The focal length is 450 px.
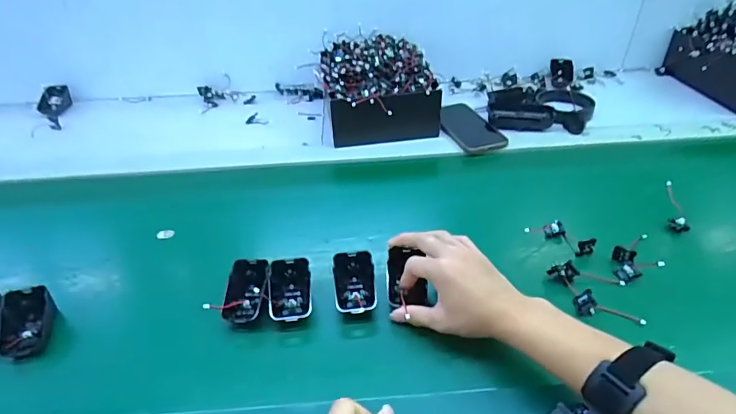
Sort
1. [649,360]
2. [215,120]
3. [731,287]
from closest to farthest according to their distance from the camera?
[649,360] → [215,120] → [731,287]

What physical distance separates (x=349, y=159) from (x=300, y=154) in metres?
0.082

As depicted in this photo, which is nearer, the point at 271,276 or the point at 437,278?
the point at 437,278

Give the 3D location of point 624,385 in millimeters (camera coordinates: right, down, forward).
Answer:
(184, 128, 323)

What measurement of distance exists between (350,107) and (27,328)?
48.9cm

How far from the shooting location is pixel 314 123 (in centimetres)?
81.7

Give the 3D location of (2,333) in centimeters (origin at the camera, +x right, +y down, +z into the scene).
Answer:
(-37.3, 13.0, 46.0)

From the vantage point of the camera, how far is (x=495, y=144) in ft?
2.415

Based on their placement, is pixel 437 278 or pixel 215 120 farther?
pixel 215 120

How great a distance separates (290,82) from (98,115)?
14.62 inches

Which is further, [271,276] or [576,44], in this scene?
[576,44]

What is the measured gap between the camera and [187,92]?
3.011 ft

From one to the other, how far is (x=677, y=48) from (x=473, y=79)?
1.384ft

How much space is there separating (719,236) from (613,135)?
45.8 cm

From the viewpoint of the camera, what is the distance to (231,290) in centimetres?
49.5

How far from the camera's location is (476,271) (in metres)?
0.426

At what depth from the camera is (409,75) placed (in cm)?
76.2

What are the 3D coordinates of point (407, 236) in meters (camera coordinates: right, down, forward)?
(0.043, 0.033, 0.491)

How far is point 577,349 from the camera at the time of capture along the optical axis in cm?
35.4

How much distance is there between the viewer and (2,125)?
0.831 meters

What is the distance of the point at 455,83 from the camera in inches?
37.35

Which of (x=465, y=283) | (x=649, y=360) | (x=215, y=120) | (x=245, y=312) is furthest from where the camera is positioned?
(x=215, y=120)

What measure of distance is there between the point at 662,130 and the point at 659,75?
0.283 meters
